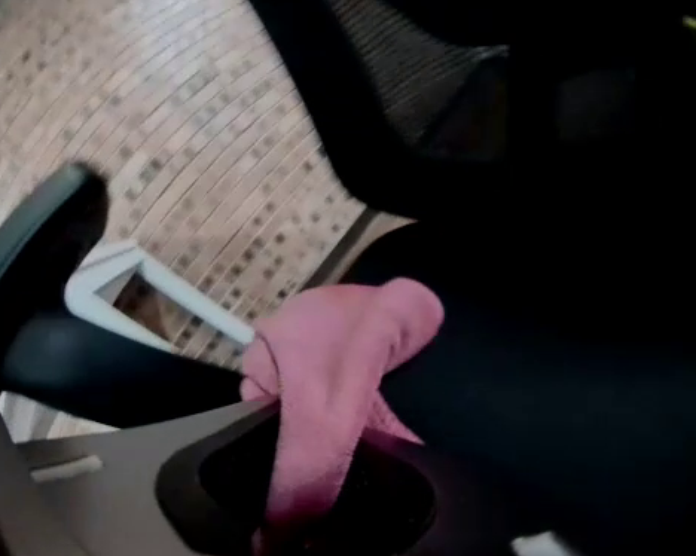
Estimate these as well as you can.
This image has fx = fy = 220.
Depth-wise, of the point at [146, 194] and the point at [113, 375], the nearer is the point at [113, 375].
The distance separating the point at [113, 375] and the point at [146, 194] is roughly 0.818 m.
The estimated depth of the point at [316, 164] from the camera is 0.927 m.
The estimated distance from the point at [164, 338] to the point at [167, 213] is 0.490 m.
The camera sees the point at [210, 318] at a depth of 0.739 m.
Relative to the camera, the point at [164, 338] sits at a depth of 0.679 m.
